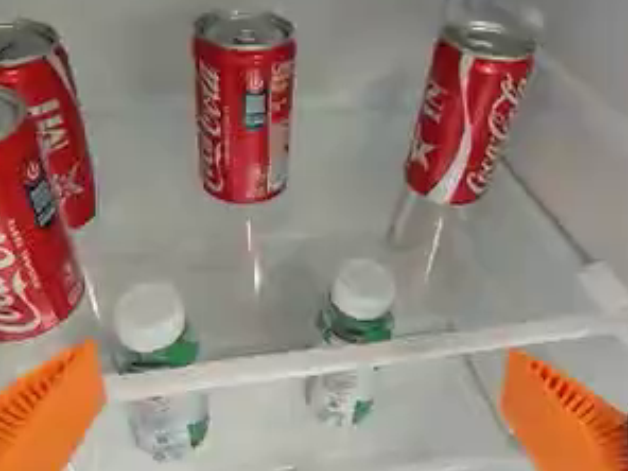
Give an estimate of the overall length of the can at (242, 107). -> approximately 10.9 cm
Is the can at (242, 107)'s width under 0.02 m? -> nope
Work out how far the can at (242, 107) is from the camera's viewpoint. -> approximately 27.2 cm
